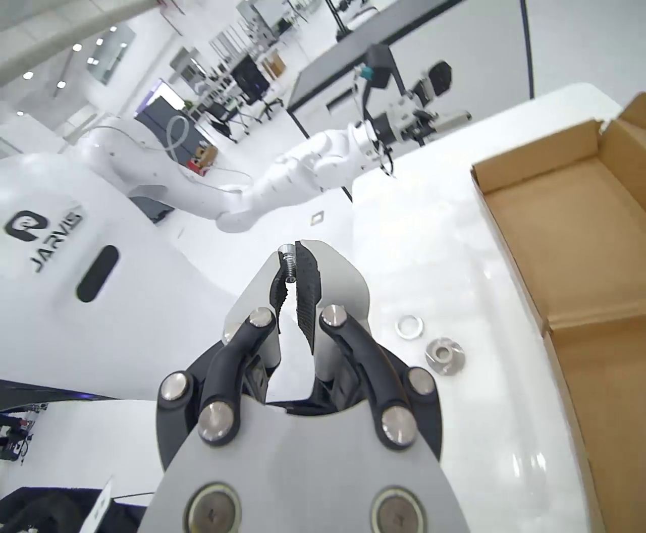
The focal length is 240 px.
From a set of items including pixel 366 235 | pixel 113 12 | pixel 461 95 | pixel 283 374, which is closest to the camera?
pixel 283 374

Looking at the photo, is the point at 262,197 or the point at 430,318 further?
the point at 262,197

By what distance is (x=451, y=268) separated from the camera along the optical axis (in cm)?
43.8

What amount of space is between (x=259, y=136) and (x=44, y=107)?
14.009 ft

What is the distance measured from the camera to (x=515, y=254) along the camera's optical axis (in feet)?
1.258

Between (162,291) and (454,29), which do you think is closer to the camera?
(162,291)

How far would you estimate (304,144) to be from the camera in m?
0.479

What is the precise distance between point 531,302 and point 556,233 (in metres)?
0.159

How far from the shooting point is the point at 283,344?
476 millimetres

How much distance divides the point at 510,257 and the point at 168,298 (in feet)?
1.686

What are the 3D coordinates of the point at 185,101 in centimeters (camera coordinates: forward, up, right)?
(521.1, 341.8, -270.8)

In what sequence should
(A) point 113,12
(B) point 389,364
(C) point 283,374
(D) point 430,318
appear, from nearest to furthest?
(B) point 389,364 < (D) point 430,318 < (C) point 283,374 < (A) point 113,12

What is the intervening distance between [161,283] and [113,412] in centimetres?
301.8

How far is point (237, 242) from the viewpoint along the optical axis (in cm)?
284.6

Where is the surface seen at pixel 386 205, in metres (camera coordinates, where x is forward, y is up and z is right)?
(0.632, 0.137, 0.202)

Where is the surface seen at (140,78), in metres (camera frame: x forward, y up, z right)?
(5.028, 3.871, -3.648)

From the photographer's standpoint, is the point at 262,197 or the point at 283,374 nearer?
the point at 283,374

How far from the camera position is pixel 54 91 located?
433.3cm

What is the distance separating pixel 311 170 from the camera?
1.565 feet

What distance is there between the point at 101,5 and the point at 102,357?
744.4 centimetres

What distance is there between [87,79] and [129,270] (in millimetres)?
7093

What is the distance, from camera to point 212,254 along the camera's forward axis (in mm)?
3116

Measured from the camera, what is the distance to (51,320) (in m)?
0.220
